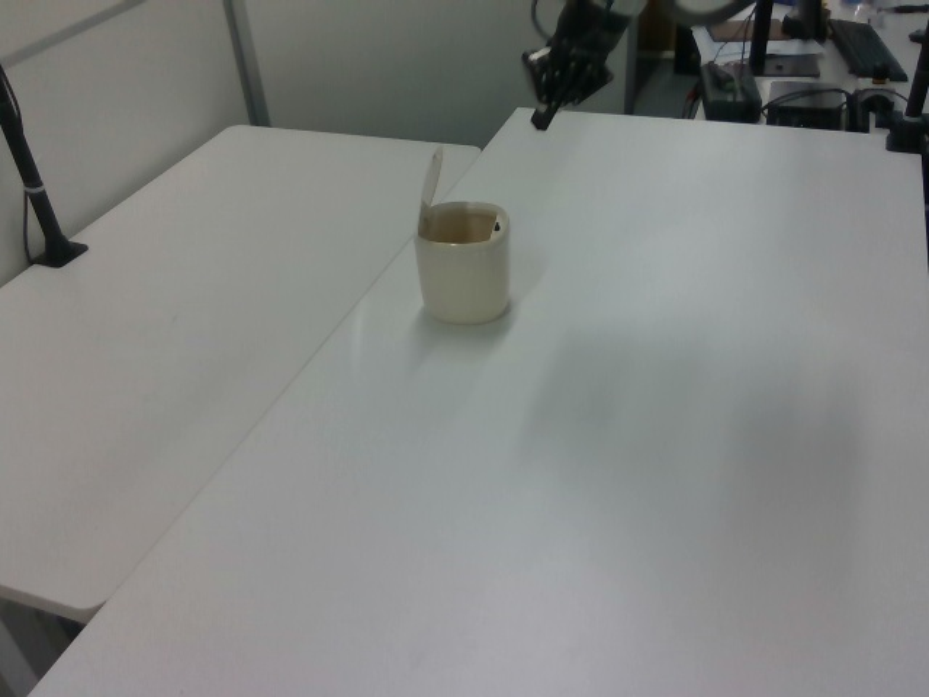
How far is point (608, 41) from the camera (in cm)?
99.2
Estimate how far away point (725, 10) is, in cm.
84.4
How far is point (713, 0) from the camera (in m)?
0.833
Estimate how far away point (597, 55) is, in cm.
104.0
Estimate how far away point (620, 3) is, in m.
0.952
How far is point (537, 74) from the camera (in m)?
1.023
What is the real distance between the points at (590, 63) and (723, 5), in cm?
22.0
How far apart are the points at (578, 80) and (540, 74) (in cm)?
5.3
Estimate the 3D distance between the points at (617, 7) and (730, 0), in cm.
16.8
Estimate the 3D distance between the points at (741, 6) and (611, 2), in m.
0.160
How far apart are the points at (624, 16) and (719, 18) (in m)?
0.154
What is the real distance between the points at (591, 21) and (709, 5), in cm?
16.9
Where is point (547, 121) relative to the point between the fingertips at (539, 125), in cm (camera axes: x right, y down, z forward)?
1.0, -0.2, -1.5
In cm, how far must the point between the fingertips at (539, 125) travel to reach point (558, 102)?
4.2
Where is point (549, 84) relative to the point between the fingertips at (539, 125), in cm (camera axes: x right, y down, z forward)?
0.9, -4.0, -3.6
